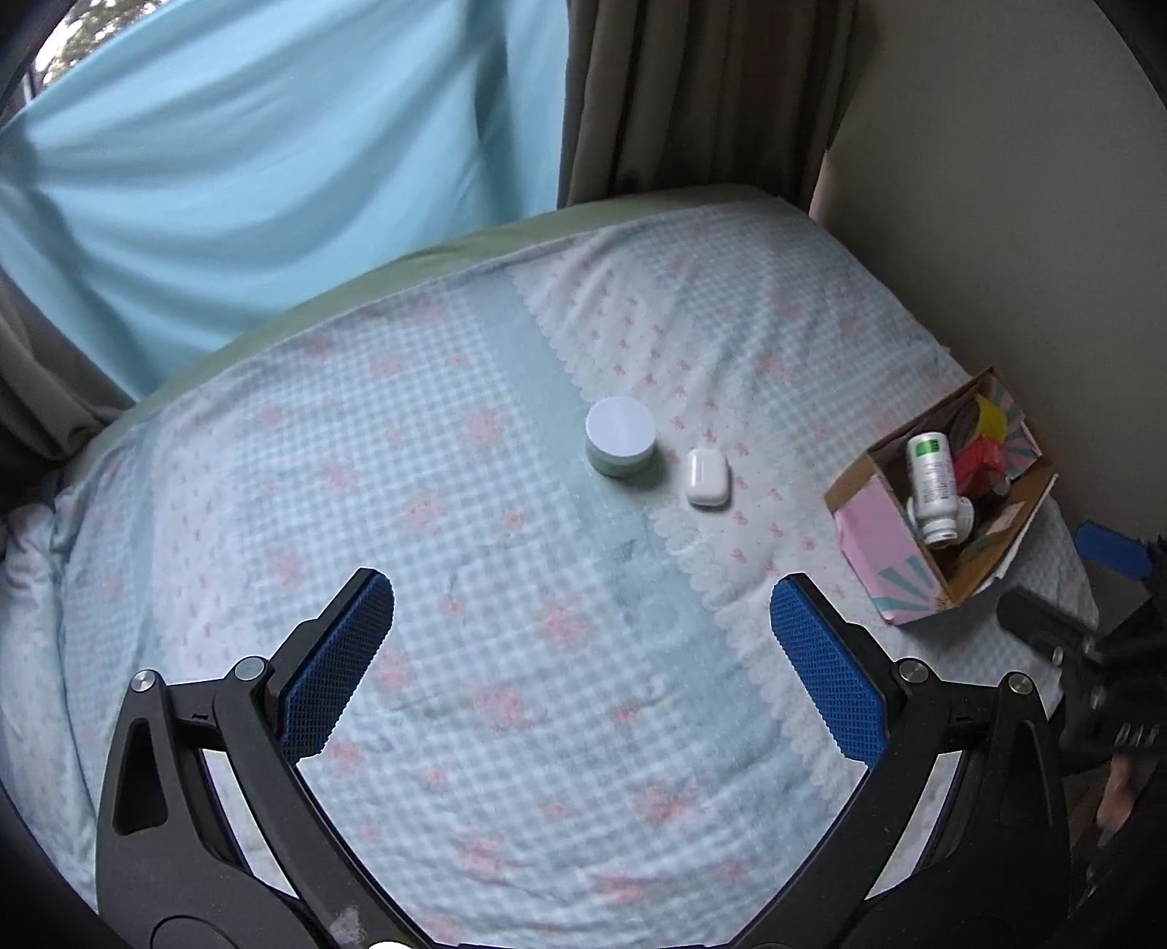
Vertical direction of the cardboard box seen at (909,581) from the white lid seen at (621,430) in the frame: down
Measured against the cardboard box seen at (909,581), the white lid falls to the left in the image.
